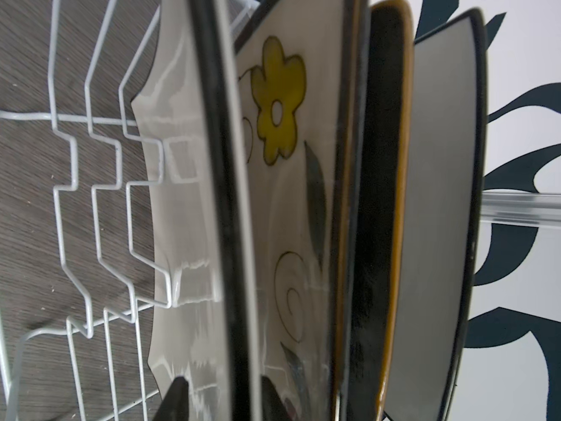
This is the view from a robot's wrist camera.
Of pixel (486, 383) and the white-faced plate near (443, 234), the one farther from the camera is pixel (486, 383).
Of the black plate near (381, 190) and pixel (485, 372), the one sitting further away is pixel (485, 372).
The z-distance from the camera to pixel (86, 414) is 214 millimeters.
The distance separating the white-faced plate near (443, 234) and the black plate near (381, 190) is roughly 62 millimeters.
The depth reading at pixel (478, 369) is 461 millimeters.
